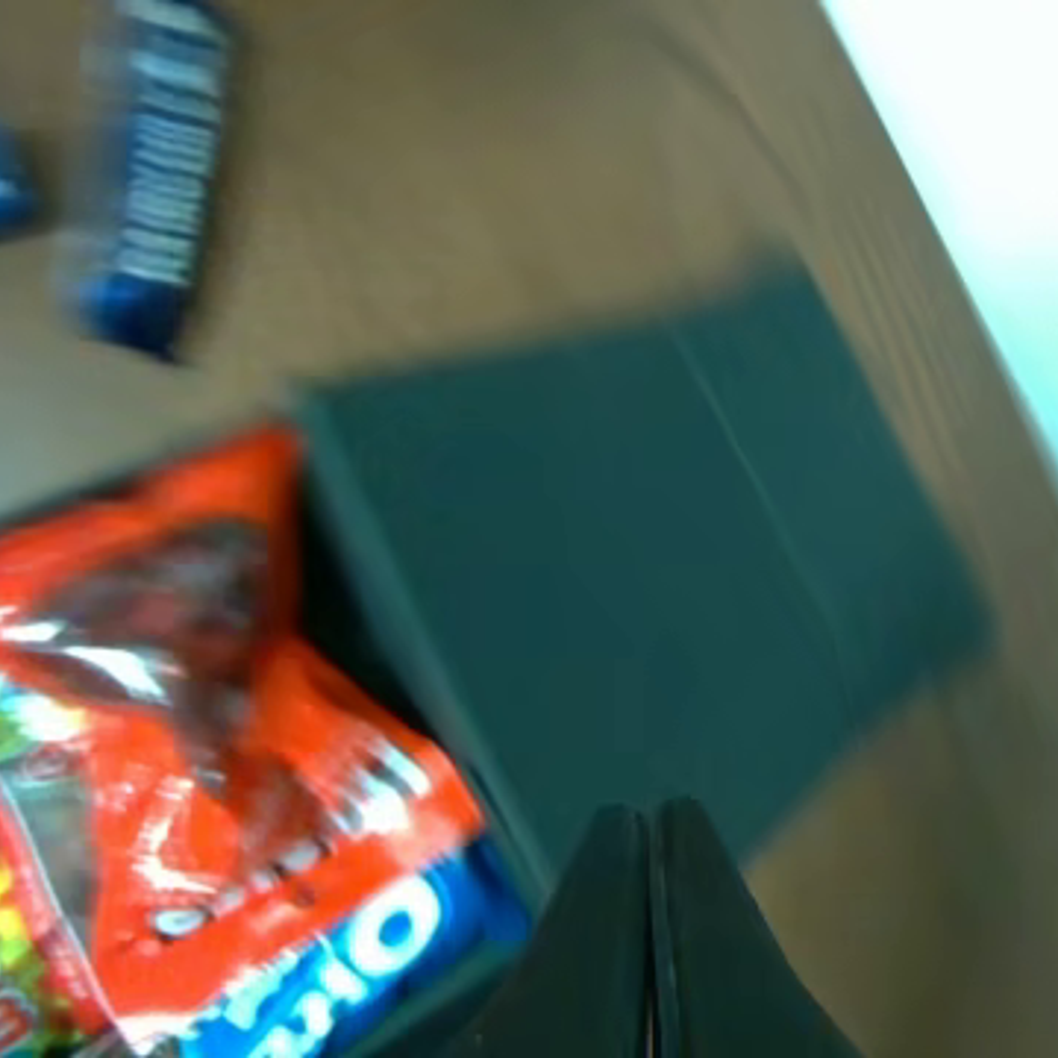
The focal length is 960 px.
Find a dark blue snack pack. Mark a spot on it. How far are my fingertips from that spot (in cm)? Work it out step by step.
Where the fingertips would meet: pixel (633, 874), depth ≈ 9.5 cm
Dark blue snack pack: pixel (163, 54), depth ≈ 34.0 cm
Forward = object depth − fingertip depth = 34.0 − 9.5 = 24.5 cm
Right of the fingertips ≈ -17.0 cm
Down from the fingertips ≈ -20.4 cm
Distance = √(forward² + right² + down²) = √(24.5² + (-17.0)² + (-20.4)²) = 36.1 cm
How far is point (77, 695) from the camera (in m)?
0.259
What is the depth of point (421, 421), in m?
0.302
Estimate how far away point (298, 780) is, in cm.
29.0
